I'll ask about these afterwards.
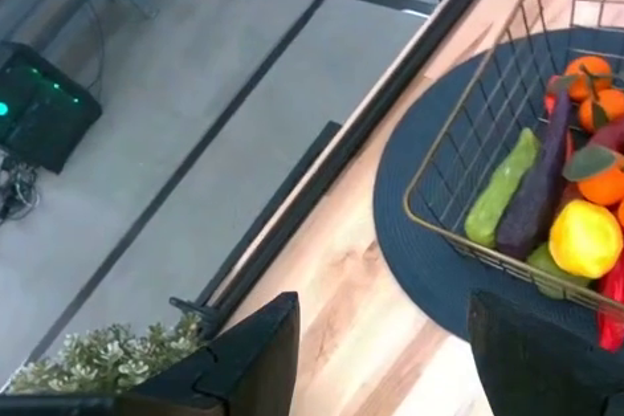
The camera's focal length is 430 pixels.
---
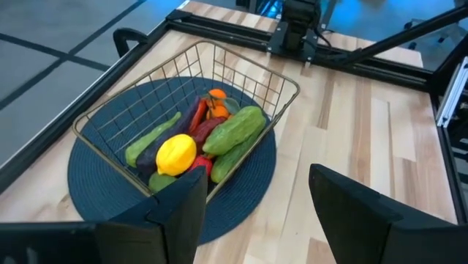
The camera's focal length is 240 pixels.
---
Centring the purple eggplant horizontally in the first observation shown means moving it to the left.
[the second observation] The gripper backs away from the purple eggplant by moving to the right.
